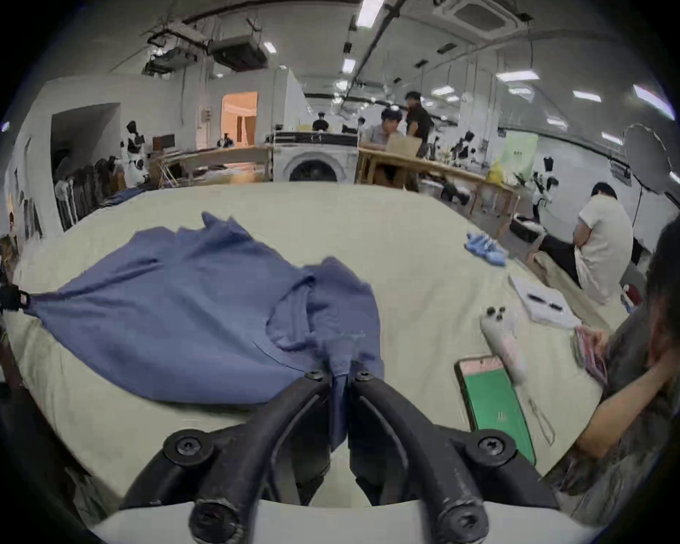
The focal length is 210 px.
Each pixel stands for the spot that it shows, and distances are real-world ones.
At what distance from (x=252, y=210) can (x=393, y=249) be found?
425 millimetres

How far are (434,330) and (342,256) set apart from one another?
21.2 cm

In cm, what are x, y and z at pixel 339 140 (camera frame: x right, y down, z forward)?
(-0.3, -89.0, 122.5)

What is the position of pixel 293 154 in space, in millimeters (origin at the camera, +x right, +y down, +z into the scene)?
(-321, -805, 1252)

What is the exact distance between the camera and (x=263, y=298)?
23.2 centimetres

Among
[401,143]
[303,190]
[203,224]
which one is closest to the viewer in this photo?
[203,224]

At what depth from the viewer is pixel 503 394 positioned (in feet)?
0.536

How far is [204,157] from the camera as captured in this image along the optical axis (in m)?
1.214

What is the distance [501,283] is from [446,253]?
0.152 meters

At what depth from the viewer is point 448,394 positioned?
0.589ft

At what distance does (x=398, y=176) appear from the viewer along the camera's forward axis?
1.990 metres

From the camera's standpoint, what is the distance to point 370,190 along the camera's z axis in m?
0.922

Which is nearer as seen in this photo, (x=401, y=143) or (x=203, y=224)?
(x=203, y=224)

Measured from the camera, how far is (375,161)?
4.426ft

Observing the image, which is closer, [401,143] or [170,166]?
[401,143]

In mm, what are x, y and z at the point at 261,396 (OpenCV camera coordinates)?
(-51, 81, 114)

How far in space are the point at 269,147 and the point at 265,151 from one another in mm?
121

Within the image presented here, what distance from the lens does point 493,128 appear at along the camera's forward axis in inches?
158.91

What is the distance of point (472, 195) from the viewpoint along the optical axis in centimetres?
361.0

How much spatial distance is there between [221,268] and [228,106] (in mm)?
7082

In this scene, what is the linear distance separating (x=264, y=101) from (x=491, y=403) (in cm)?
683.9

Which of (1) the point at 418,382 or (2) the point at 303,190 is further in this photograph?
(2) the point at 303,190

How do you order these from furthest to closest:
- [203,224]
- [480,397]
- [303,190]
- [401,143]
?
[401,143] → [303,190] → [203,224] → [480,397]
